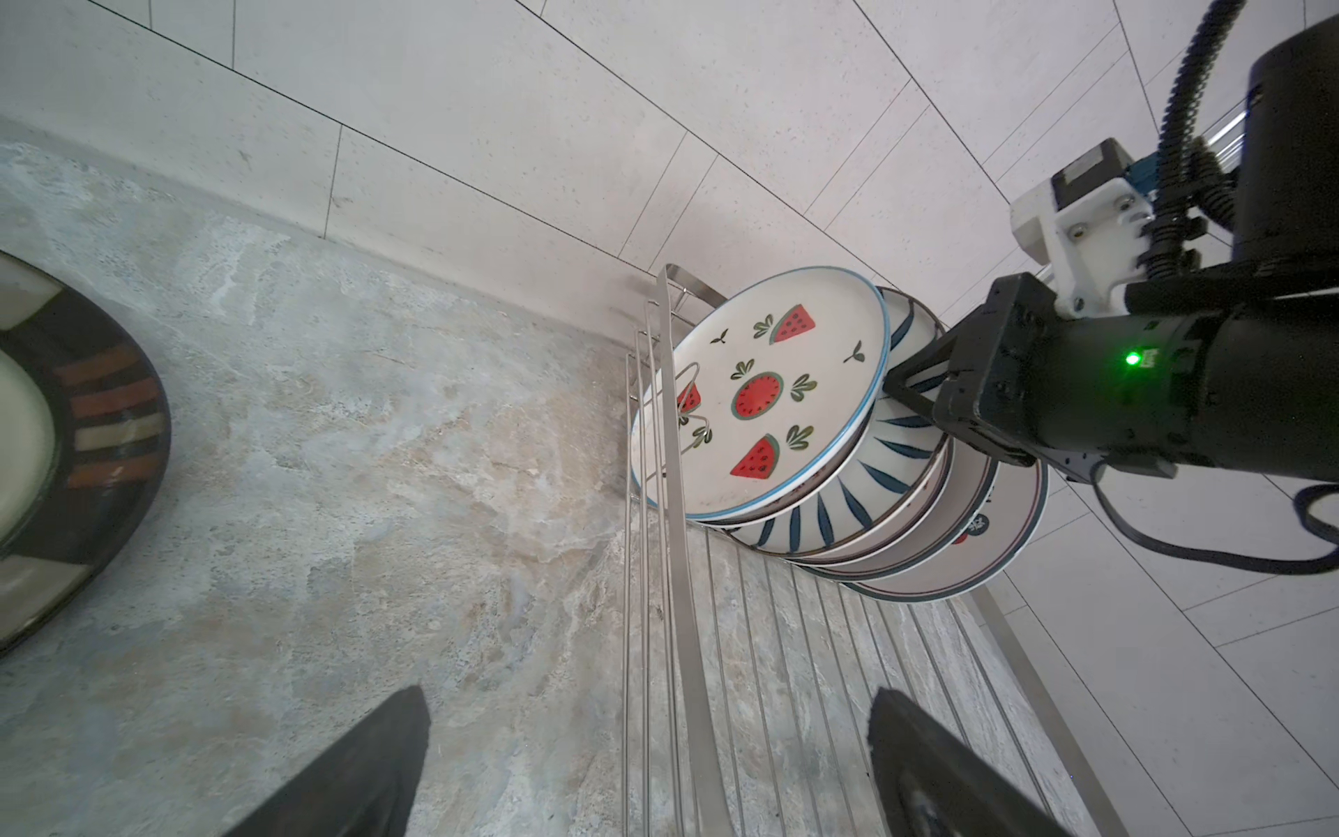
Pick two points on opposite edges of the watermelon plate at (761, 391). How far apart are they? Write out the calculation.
Physical size ≈ 3.9 cm
Opposite edges: (736, 416), (778, 374)
Apparent size = √((778 - 736)² + (416 - 374)²) = 59 px
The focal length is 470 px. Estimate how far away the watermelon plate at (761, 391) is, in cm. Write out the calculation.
Distance = focal length × physical size / apparent size = 470 × 3.9 / 59 = 31.1 cm
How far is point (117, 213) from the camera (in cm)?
27.6
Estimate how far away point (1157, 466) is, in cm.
18.6
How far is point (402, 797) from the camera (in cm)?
8.1
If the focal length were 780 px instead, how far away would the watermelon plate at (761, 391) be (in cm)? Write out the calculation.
Distance = focal length × physical size / apparent size = 780 × 3.9 / 59 = 51.6 cm
